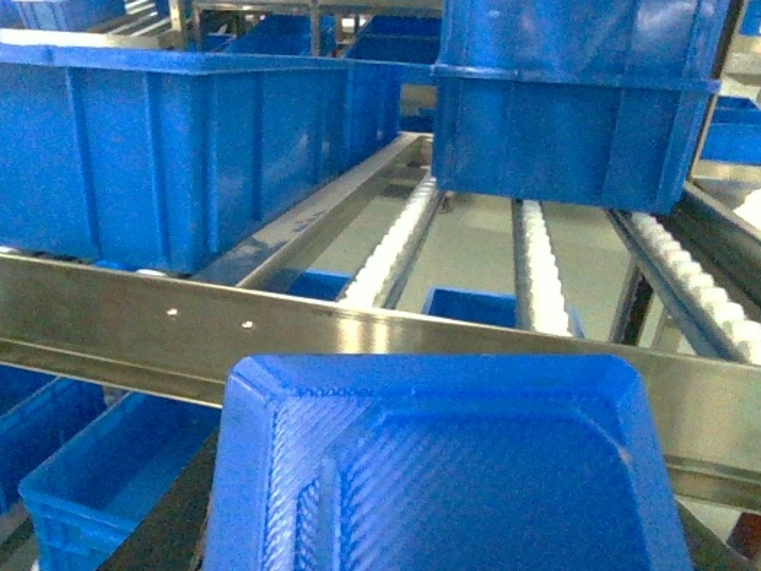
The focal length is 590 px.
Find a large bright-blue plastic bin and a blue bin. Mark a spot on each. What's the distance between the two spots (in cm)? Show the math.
Large bright-blue plastic bin: at (390, 486), depth ≈ 6.5 cm
Blue bin: at (548, 2), depth ≈ 71.0 cm
Offset in the image plane ≈ 43.1 cm
Depth offset = 71.0 - 6.5 = 64.5 cm
Total distance = √(offset in the image plane² + depth offset²) = √(43.1² + 64.5²) = 77.6 cm
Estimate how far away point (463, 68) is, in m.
0.761
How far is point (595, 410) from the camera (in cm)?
6.4
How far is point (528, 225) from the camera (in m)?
0.707
